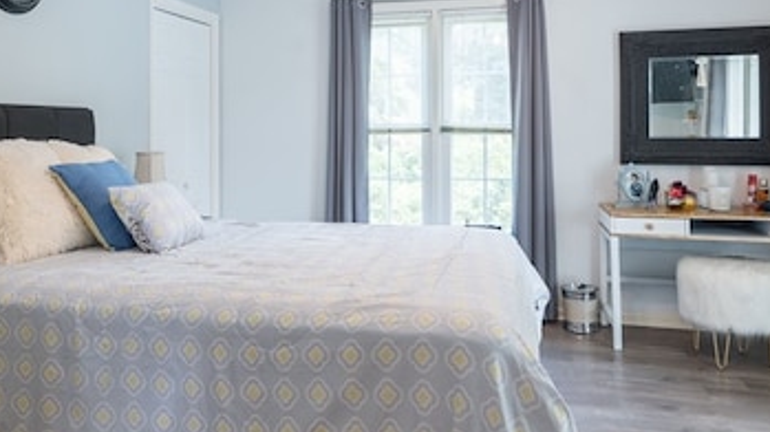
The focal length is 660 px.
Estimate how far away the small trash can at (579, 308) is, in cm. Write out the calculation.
Edge pixels: (579, 282), (579, 335)
Actual size ≈ 33.3 cm
Size in the image = 335 - 282 = 53 px
Depth = focal length × actual size / size in the image = 660 × 33.3 / 53 = 414.7 cm
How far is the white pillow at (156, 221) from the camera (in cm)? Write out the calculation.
Edge pixels: (118, 217), (202, 217)
Actual size ≈ 31.0 cm
Size in the image = 202 - 118 = 84 px
Depth = focal length × actual size / size in the image = 660 × 31.0 / 84 = 243.6 cm
